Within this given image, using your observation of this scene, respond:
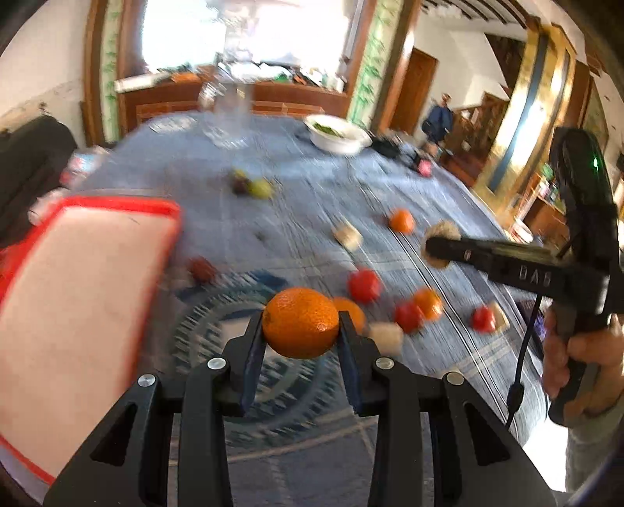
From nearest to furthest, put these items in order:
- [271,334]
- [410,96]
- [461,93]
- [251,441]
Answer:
1. [271,334]
2. [251,441]
3. [461,93]
4. [410,96]

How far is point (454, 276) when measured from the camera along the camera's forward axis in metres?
0.285

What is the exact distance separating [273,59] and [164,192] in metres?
1.189

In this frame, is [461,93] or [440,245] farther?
[461,93]

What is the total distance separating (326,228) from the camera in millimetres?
303

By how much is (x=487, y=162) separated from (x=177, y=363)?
2.714 meters

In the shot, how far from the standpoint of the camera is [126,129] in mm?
933

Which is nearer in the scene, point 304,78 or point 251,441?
point 251,441

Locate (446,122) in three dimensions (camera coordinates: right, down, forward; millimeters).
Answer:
(1908, -1730, 2336)

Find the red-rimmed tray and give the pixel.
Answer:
[78, 296]

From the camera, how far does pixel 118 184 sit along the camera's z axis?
0.934ft

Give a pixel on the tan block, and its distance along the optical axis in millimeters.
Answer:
(443, 234), 164 millimeters

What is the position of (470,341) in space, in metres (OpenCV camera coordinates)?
(0.194, 0.097, 0.209)

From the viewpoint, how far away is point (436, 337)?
0.210 m

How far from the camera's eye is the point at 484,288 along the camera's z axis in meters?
0.273

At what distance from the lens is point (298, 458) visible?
0.396ft

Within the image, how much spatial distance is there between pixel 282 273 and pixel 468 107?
3848mm

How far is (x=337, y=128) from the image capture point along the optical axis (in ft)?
1.752

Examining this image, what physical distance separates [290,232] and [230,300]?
116 mm
